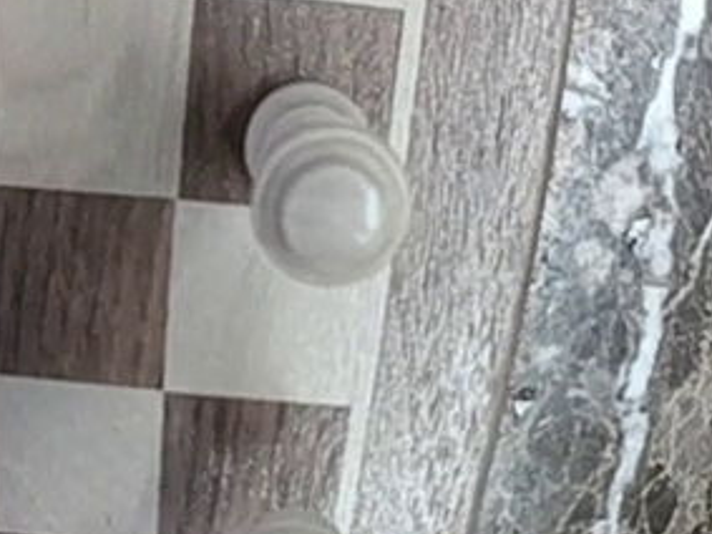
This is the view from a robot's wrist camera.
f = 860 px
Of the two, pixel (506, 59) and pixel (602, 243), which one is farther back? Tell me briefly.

Comparing pixel (602, 243) and pixel (506, 59), the more distant object is pixel (602, 243).

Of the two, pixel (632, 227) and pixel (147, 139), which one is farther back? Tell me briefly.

Comparing pixel (147, 139) and pixel (632, 227), the more distant object is pixel (632, 227).

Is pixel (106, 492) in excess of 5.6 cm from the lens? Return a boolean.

True

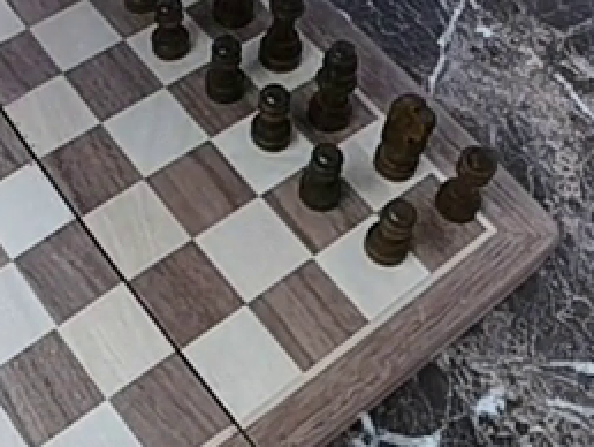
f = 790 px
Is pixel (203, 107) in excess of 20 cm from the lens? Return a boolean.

True

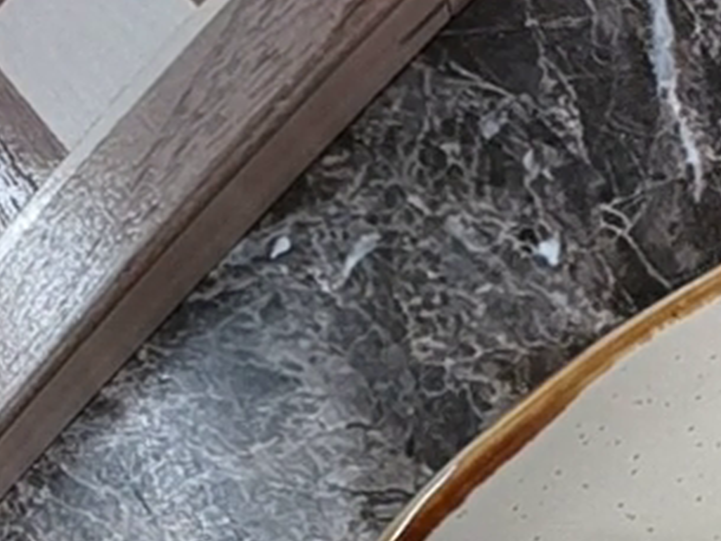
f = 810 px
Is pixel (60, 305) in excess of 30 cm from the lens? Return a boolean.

False

